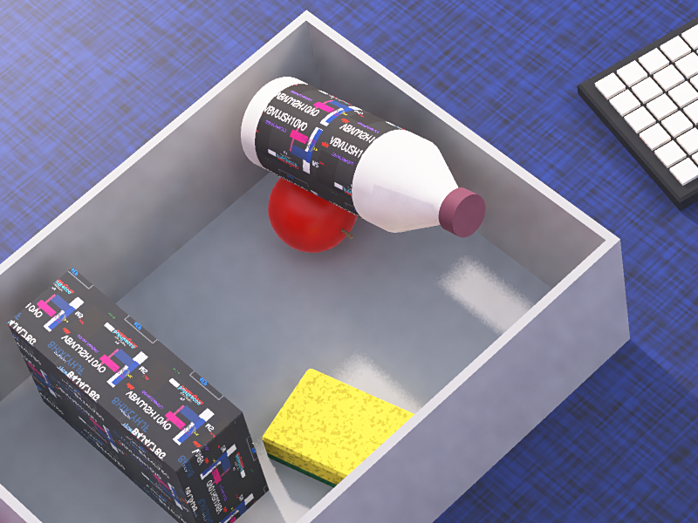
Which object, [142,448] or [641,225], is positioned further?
[641,225]

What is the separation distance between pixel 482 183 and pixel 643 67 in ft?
0.621

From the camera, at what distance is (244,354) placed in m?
1.897

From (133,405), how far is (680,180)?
0.428 meters

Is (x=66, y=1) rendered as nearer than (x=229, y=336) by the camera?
No

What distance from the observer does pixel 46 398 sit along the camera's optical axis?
188.3cm

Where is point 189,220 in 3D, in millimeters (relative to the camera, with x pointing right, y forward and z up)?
(-114, 1945, 29)

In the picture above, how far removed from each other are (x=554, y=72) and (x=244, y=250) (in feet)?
0.876

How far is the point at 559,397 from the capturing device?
1837 mm

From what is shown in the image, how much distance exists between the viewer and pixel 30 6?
2.110 meters

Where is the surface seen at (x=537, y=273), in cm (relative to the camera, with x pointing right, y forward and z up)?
(13.1, 189.3, -0.8)

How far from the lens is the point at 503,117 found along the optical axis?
1.986 m

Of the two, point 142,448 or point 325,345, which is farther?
point 325,345

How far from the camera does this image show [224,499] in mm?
1795

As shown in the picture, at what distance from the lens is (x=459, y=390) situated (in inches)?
67.86

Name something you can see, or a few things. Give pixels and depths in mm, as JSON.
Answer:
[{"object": "sponge", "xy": [330, 428], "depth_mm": 1823}]

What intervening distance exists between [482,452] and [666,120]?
30.3 cm

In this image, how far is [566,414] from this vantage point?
183.7cm
